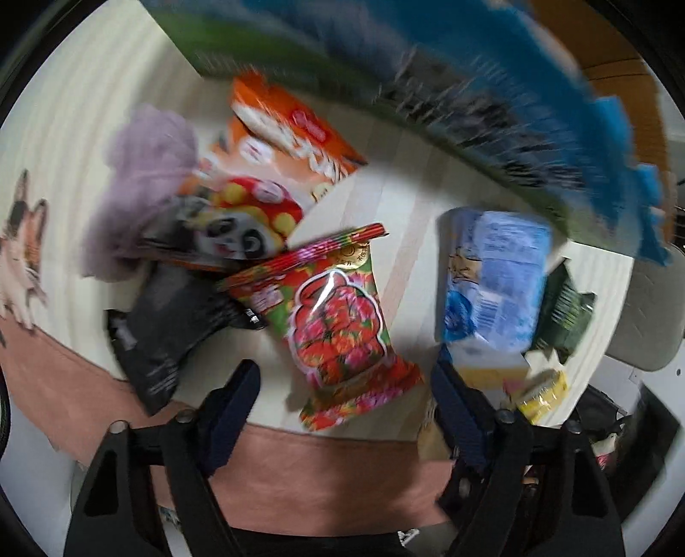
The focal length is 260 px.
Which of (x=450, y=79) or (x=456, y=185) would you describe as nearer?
(x=450, y=79)

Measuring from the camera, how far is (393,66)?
0.061 m

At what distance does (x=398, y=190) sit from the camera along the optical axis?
5.36 inches

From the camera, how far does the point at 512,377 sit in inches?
5.43

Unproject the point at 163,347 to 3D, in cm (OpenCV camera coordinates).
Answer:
(-10.9, 3.4, 13.0)

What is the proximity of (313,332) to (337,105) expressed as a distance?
0.409ft

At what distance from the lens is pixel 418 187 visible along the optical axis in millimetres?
137

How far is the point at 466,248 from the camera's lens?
0.470ft

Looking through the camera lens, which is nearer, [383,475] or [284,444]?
[284,444]

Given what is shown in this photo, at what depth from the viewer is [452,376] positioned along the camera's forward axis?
96 mm

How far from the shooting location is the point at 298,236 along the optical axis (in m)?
0.132

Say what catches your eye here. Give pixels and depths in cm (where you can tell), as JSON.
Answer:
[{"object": "cardboard box", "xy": [428, 64]}, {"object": "red strawberry snack bag", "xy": [338, 326], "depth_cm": 14.2}, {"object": "orange bag", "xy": [296, 137]}, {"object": "black bag", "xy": [171, 326], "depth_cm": 12.8}, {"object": "panda bag", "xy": [240, 223]}]

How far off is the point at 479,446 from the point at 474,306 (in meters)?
0.100

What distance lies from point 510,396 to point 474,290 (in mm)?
77

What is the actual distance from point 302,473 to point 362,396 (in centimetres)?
9.9

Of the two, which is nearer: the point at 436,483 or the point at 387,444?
the point at 387,444

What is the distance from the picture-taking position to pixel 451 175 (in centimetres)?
13.8

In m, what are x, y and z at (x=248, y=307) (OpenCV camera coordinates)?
(-0.051, 0.009, 0.134)
